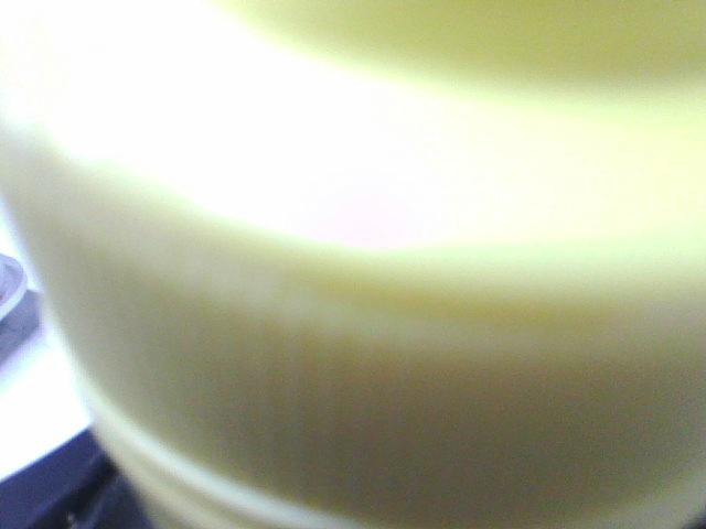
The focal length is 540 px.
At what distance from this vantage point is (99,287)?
0.220 m

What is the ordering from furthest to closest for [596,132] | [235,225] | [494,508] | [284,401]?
[596,132] → [235,225] → [284,401] → [494,508]

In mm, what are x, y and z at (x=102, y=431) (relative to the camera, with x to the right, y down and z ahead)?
(-39, 28, 86)

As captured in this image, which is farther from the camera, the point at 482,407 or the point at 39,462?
the point at 482,407

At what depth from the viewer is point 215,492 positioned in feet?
0.463

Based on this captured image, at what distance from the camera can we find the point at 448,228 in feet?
0.680

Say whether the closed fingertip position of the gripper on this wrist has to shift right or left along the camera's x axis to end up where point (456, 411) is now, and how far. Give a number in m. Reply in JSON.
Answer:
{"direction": "right", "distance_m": 0.032}

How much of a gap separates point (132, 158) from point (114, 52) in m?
0.058

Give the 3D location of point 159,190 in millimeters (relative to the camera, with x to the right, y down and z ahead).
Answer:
(-78, -25, 223)

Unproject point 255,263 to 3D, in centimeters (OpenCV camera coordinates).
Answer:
(-3.7, 0.5, 21.0)

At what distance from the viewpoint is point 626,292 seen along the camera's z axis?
0.193 meters

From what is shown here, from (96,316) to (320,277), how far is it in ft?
0.303

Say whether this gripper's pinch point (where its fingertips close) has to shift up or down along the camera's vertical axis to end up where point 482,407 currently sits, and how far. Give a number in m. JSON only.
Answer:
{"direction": "down", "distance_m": 0.019}

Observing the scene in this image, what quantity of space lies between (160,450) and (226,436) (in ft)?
0.307

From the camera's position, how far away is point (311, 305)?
0.202 metres

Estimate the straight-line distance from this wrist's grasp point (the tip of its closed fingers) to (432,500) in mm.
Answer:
76

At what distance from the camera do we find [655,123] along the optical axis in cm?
24.7

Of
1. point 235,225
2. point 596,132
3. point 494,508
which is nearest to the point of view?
point 494,508

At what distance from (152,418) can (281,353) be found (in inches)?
4.21

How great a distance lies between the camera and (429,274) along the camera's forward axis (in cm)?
19.9

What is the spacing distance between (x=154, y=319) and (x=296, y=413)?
68 millimetres

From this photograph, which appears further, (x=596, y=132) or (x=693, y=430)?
(x=596, y=132)

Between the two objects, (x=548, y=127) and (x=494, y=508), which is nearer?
(x=494, y=508)

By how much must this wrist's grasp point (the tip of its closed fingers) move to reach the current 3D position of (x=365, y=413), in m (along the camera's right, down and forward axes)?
(0.002, 0.024, 0.070)

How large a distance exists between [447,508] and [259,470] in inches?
2.43

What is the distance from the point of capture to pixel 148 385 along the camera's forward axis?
0.204 meters

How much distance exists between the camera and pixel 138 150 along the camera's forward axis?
23.2 centimetres
